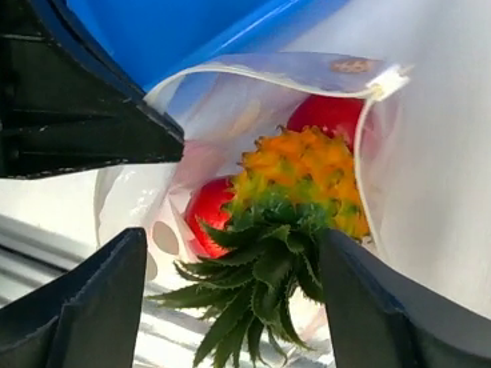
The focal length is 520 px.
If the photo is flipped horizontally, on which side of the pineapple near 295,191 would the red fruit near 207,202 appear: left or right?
Right.
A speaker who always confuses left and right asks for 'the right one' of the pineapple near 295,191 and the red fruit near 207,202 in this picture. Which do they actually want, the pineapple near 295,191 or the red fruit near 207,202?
The red fruit.
